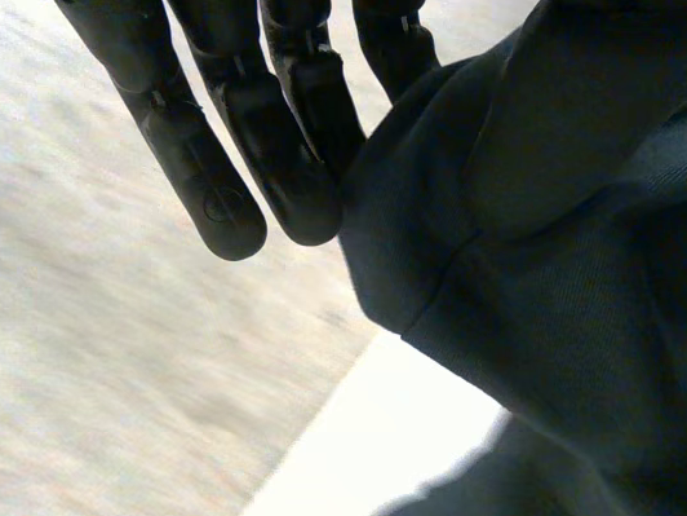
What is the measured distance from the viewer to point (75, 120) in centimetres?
57.9

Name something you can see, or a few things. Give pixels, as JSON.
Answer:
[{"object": "garment", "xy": [599, 299]}]

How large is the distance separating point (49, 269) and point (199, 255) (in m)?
0.151

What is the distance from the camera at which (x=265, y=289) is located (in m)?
0.627

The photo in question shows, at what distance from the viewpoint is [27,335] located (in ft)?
1.660

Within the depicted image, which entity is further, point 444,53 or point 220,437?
point 444,53

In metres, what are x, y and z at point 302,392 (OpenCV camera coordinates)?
(-0.048, 0.161, 0.614)

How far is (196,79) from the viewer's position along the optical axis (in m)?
0.657

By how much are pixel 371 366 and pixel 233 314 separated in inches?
7.06

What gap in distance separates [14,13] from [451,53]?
2.156 ft

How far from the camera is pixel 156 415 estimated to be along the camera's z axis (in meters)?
0.538

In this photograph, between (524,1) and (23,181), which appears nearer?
(23,181)

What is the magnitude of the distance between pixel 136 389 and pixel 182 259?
149 millimetres

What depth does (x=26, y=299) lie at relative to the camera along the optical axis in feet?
1.686

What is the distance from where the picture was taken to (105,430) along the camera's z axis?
0.514 metres

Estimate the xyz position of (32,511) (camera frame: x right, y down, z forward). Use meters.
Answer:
(-0.280, 0.229, 0.473)

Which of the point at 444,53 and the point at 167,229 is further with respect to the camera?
the point at 444,53

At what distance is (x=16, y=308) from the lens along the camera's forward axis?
50.8 cm
